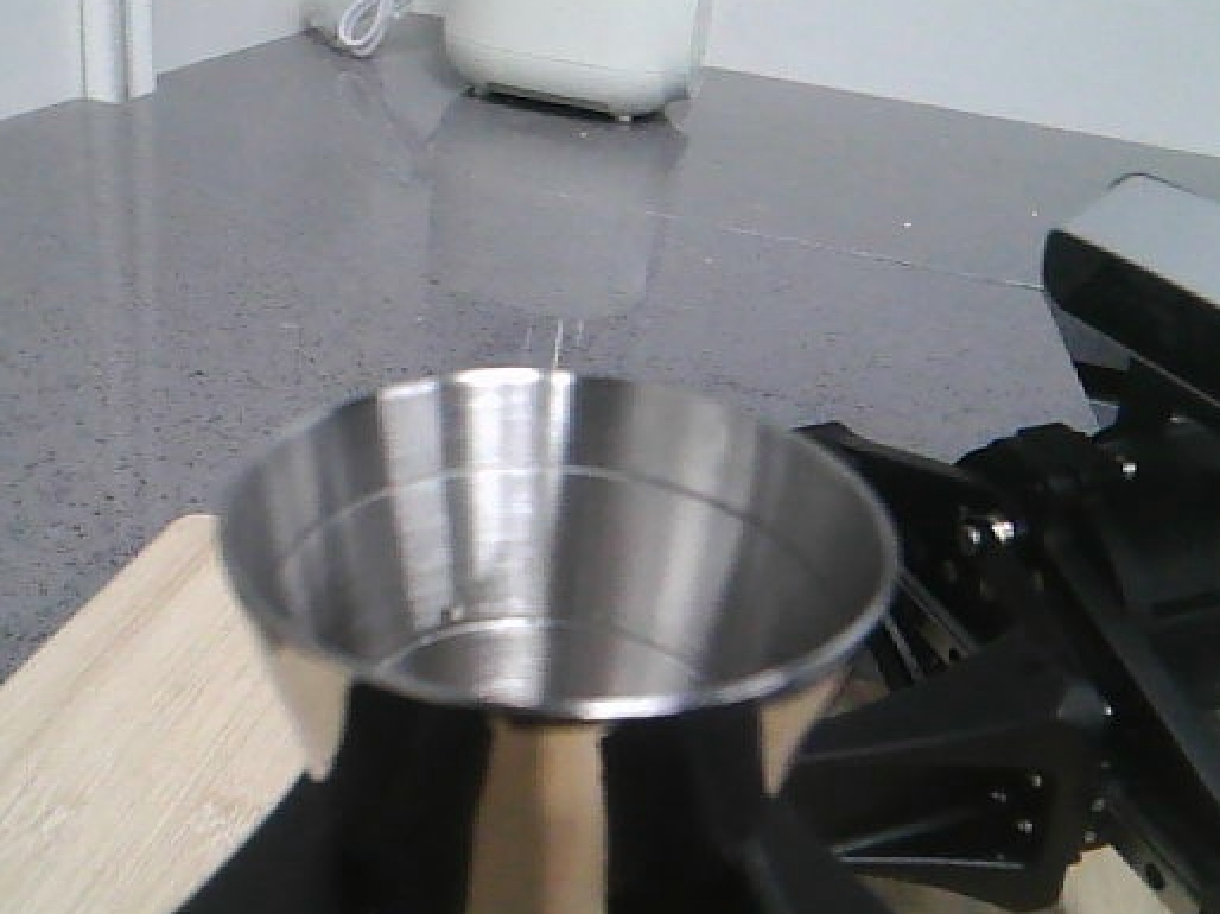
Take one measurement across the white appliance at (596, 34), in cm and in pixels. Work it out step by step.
True size ≈ 20.7 cm
Edge pixels: (447, 34), (706, 34)
Apparent size = 706 − 447 = 259 px
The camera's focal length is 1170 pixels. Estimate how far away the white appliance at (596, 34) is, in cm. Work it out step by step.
Distance = focal length × true size ÷ apparent size = 1170 × 20.7 ÷ 259 = 93.5 cm
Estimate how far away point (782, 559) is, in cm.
9.4
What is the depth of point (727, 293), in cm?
62.2
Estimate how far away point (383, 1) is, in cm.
106.7
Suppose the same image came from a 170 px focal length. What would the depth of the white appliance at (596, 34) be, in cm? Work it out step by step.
Distance = focal length × true size ÷ apparent size = 170 × 20.7 ÷ 259 = 13.6 cm
